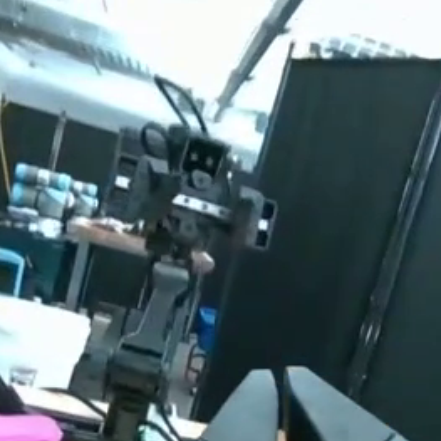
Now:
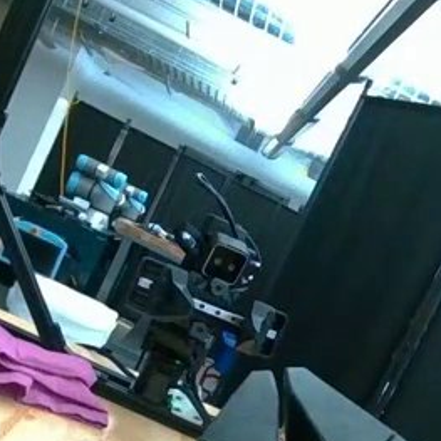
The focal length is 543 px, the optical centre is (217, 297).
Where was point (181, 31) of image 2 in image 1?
[98, 7]
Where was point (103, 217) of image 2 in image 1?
[54, 223]
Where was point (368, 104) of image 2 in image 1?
[295, 67]
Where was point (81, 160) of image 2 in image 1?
[20, 169]
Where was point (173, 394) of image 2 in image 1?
[144, 430]
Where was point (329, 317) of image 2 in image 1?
[296, 291]
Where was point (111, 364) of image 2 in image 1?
[78, 405]
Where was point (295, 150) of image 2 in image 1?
[239, 109]
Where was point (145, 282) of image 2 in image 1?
moved
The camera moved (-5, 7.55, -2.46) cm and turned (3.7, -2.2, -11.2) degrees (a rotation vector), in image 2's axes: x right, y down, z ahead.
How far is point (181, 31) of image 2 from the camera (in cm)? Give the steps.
In image 1: (98, 7)
Lens distortion: small
Without the rotation = (98, 7) rotated by (-3.7, 2.2, 11.2) degrees = (176, 37)
Parallax in y = 37 - 31 = 6 px, too small to triangulate
Estimated depth: about 452.9 cm
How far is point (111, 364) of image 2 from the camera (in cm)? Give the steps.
In image 1: (78, 405)
Lens distortion: small
Without the rotation = (78, 405) rotated by (-3.7, 2.2, 11.2) degrees = (76, 413)
Parallax in y = 413 - 364 = 49 px
Pixels from centre = 413 - 297 = 116 px
Depth = (focal length * move down - pixels from centre * move ahead) / parallax = (543 * 7.55 - 116 * (-2.46)) / 49 = (4099.65 - (-285.36)) / 49 = 4385.01 / 49 = 89.5 cm
